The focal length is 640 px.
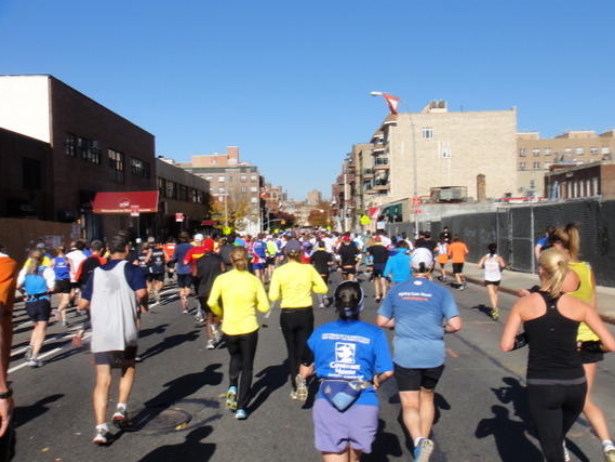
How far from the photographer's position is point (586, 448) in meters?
5.56

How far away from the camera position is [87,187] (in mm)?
36477

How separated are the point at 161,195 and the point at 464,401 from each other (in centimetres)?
5159

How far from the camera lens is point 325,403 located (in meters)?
3.94

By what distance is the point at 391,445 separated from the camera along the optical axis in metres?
5.72

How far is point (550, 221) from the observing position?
844 inches

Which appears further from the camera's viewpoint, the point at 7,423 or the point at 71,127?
the point at 71,127

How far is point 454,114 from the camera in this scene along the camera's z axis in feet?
241

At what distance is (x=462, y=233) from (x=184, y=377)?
1101 inches

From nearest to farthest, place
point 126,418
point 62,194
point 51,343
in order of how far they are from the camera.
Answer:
point 126,418 → point 51,343 → point 62,194

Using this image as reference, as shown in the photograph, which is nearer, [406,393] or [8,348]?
[8,348]

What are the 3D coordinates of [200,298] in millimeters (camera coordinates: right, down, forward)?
(-1940, 1218, 11563)

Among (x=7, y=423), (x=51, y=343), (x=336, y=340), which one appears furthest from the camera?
(x=51, y=343)

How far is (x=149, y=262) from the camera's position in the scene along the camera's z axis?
59.6 ft

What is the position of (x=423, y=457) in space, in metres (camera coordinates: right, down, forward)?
(0.87, 1.70, 4.77)

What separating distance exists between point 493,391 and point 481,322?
5.70 meters

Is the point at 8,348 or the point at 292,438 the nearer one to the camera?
the point at 8,348

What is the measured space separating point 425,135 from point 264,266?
57442mm

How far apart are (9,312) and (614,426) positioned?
18.1 ft

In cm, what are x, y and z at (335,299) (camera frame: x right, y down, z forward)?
(19, 47, 434)

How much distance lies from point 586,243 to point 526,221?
5333 mm

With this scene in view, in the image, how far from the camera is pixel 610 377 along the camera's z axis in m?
8.17

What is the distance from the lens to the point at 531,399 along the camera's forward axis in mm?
4024
